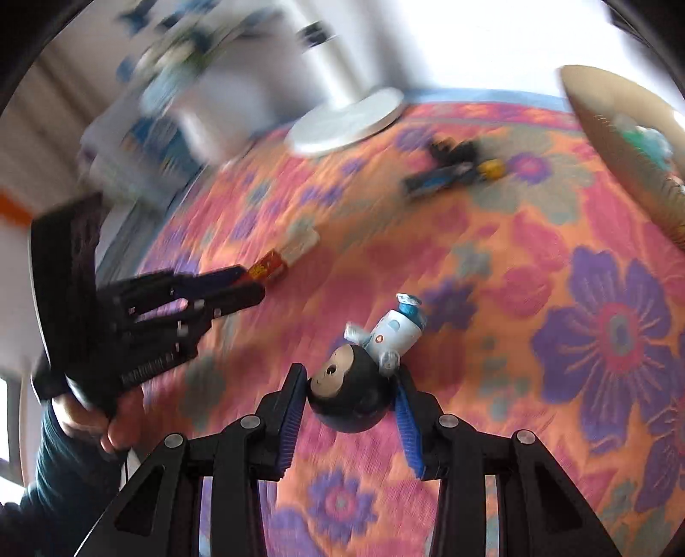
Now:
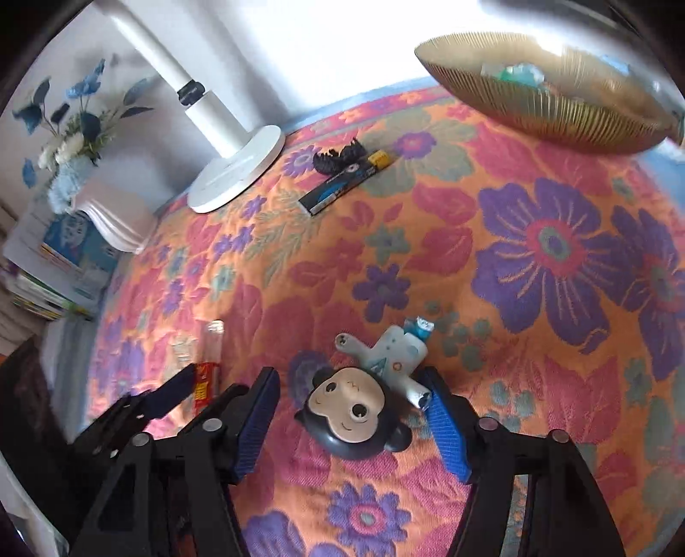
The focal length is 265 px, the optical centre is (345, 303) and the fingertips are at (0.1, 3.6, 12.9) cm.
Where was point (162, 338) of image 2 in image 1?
[220, 262]
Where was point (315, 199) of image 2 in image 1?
[418, 183]
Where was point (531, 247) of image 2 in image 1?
[599, 327]
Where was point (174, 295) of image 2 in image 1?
[246, 224]
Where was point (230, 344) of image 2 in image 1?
[286, 294]
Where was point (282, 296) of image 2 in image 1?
[354, 268]
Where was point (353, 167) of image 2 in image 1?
[466, 165]
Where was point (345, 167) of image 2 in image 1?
[458, 162]
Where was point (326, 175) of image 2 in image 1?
[436, 162]
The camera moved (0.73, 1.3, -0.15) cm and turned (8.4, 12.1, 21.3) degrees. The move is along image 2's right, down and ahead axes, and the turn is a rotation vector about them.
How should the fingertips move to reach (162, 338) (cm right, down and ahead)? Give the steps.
Match in image 1: (220, 262)
Lens distortion: too large to triangulate
Depth ≈ 21.2 cm
Right of the camera ≈ -18.0 cm
Down from the camera ≈ 3.4 cm
From the fingertips = (right, down, depth) - fingertips = (-18.0, 3.4, 21.2) - (0.1, 3.6, 12.9) = (-18.1, -0.2, 8.3) cm
Between the fingers? no
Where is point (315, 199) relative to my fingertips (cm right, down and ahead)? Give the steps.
Match in image 1: (418, 183)
Lens distortion: too large to triangulate
Depth ≈ 18.9 cm
Right of the camera ≈ -2.3 cm
Down from the camera ≈ -7.9 cm
From the fingertips = (right, down, depth) - fingertips = (-2.3, -7.9, 18.9) - (0.1, 3.6, 12.9) = (-2.4, -11.5, 6.0) cm
Between the fingers? no
